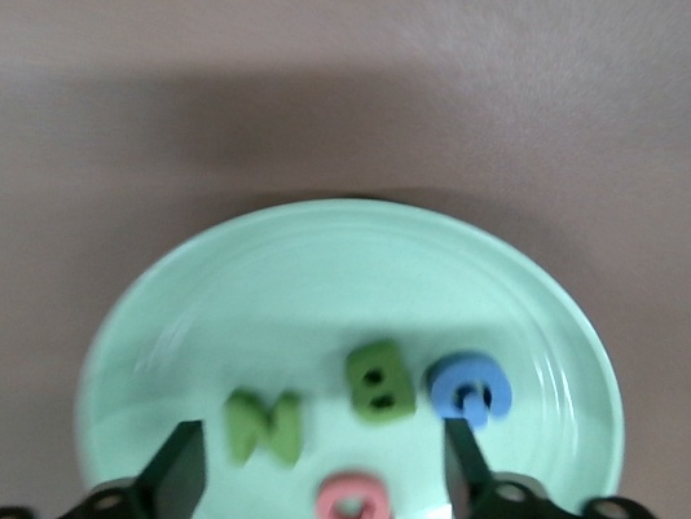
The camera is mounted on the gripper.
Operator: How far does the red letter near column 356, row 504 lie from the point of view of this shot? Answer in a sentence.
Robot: The camera sees the red letter near column 356, row 504 at a depth of 21.9 cm.
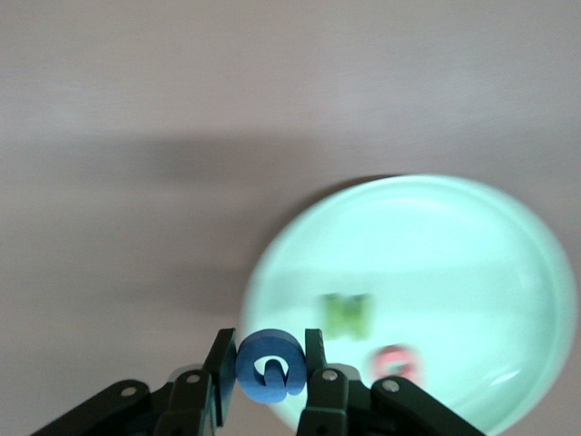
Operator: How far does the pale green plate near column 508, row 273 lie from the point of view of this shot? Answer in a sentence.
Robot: The camera sees the pale green plate near column 508, row 273 at a depth of 22.8 cm.
